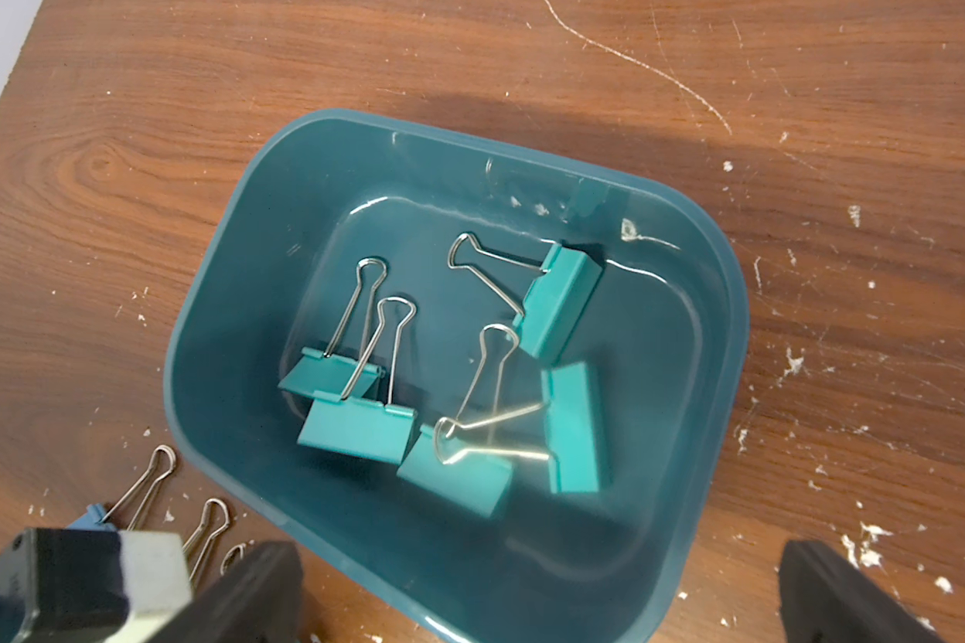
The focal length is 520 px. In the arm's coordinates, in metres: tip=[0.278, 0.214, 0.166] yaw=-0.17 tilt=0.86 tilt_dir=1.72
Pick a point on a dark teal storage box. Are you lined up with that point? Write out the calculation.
Dark teal storage box: at (543, 590)
Spot straight below the gripper: (634, 517)
Gap right in the image ≈ -0.039 m
Gap up in the image ≈ -0.028 m
Image right, in the arm's axes = (cos(yaw), sin(yaw)) = (cos(-0.17), sin(-0.17)) = (0.986, -0.169)
Image up, in the arm's axes = (-sin(yaw), cos(yaw)) = (0.169, 0.986)
Move = gap right * image right + gap up * image up = -0.039 * (0.986, -0.169) + (-0.028) * (0.169, 0.986) = (-0.043, -0.021) m
Goal = tip + move = (0.278, 0.214) + (-0.043, -0.021) = (0.235, 0.193) m
Distance to move = sqrt((-0.043)^2 + (-0.021)^2) = 0.048 m
Lined up (within 0.02 m)? 0.048 >= 0.02, so no
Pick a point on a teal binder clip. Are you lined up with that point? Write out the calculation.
Teal binder clip: at (367, 430)
Spot straight below the gripper: (634, 517)
Gap right in the image ≈ -0.125 m
Gap up in the image ≈ 0.033 m
Image right, in the arm's axes = (cos(yaw), sin(yaw)) = (cos(-0.17), sin(-0.17)) = (0.986, -0.169)
Image up, in the arm's axes = (-sin(yaw), cos(yaw)) = (0.169, 0.986)
Move = gap right * image right + gap up * image up = -0.125 * (0.986, -0.169) + 0.033 * (0.169, 0.986) = (-0.118, 0.054) m
Goal = tip + move = (0.278, 0.214) + (-0.118, 0.054) = (0.160, 0.268) m
Distance to move = sqrt((-0.118)^2 + 0.054^2) = 0.130 m
Lined up (within 0.02 m)? 0.130 >= 0.02, so no
